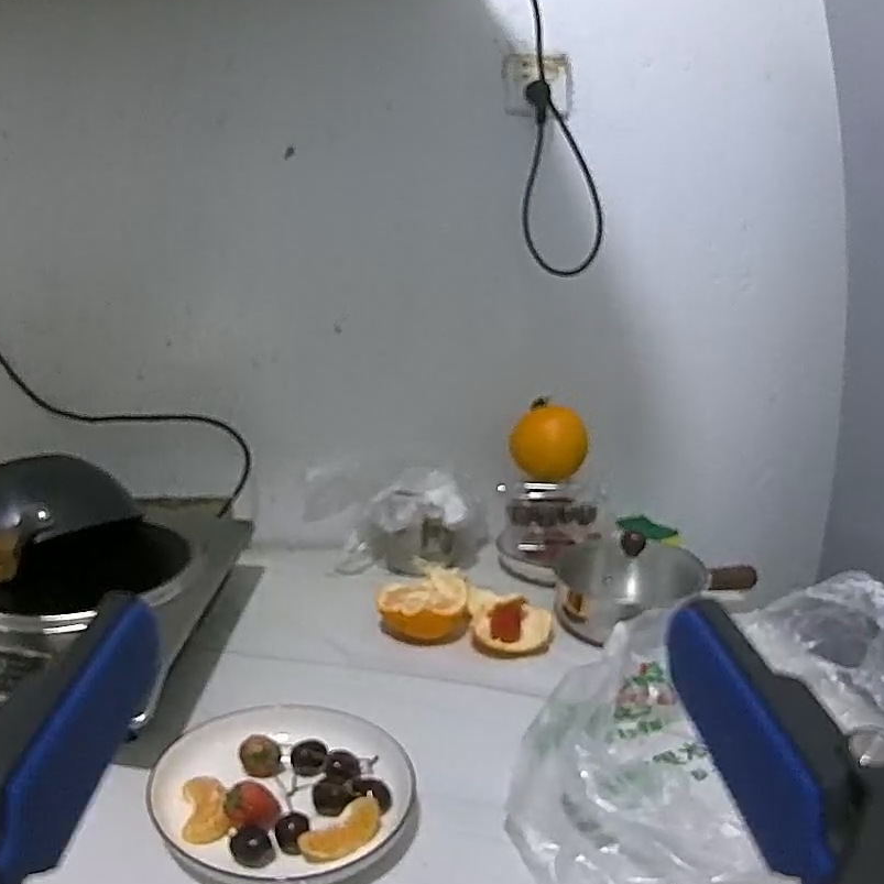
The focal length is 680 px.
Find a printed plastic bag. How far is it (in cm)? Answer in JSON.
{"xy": [623, 821], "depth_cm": 39.4}
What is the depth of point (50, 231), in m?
0.813
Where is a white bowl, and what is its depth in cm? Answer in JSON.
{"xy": [207, 748], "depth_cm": 45.4}
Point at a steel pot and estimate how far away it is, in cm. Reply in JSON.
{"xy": [611, 578], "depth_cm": 69.6}
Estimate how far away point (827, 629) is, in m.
0.481
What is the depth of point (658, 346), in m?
0.914
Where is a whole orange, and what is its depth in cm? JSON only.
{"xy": [550, 444], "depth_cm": 76.3}
